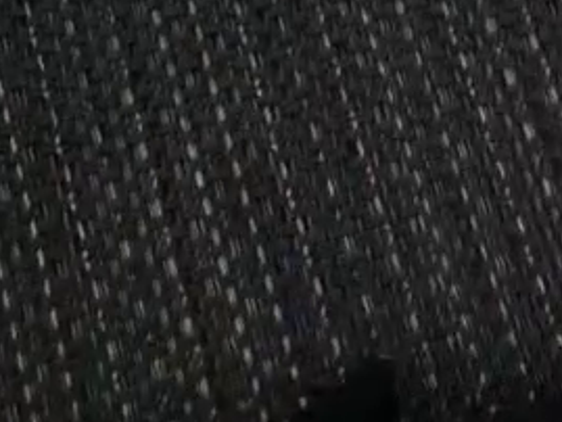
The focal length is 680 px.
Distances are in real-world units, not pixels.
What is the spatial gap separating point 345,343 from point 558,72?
2.47 inches

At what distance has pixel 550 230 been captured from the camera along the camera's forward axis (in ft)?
0.368

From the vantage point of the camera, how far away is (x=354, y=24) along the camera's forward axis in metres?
0.130

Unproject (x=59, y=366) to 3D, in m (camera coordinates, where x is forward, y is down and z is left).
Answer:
(0.121, 0.026, 0.036)

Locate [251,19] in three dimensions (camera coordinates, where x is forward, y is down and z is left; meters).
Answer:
(0.133, -0.035, 0.005)

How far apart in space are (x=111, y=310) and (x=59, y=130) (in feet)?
0.114

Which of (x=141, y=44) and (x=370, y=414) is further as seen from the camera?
(x=141, y=44)

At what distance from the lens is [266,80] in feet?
0.425

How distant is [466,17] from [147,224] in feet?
0.227

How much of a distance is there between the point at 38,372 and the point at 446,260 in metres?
0.071

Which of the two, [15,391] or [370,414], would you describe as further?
[15,391]

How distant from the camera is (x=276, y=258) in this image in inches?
4.71

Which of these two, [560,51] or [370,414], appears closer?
[370,414]

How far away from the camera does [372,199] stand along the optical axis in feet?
0.392

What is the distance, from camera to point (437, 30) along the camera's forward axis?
126 mm

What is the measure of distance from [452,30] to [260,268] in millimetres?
56

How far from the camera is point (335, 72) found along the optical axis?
0.419 ft

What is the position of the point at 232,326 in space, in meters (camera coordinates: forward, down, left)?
(0.118, 0.020, 0.008)

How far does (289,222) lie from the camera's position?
0.121m

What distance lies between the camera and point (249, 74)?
130mm

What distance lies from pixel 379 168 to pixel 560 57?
4.0 cm
